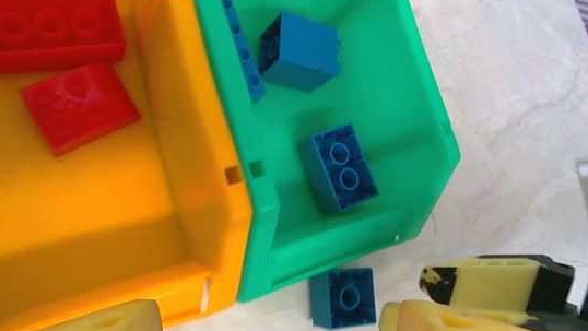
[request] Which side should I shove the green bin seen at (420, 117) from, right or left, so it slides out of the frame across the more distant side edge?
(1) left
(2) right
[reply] 2
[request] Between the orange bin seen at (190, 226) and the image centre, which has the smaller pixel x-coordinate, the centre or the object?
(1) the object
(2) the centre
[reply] 1
